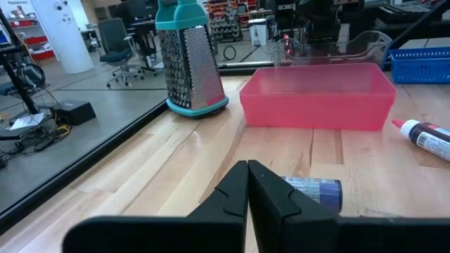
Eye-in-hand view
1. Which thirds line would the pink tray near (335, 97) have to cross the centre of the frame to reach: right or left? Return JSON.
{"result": "left"}
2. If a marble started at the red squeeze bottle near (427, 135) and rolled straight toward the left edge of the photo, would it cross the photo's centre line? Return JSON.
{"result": "yes"}
